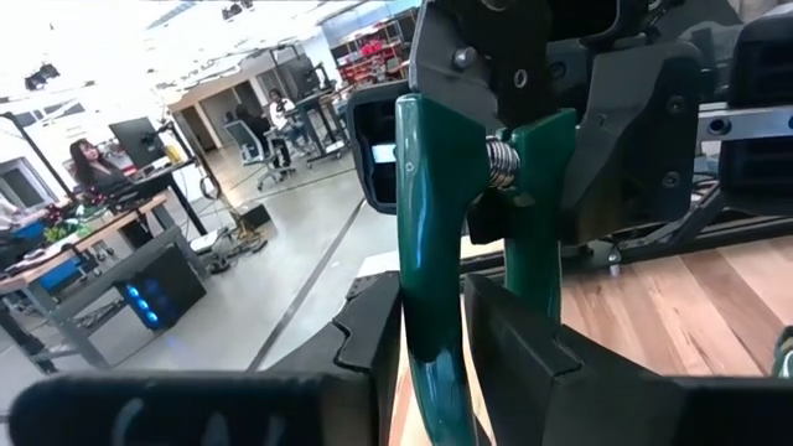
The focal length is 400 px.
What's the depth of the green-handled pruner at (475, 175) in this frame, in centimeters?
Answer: 9.8 cm
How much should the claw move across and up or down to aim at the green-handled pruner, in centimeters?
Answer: right 0.8 cm, up 3.4 cm
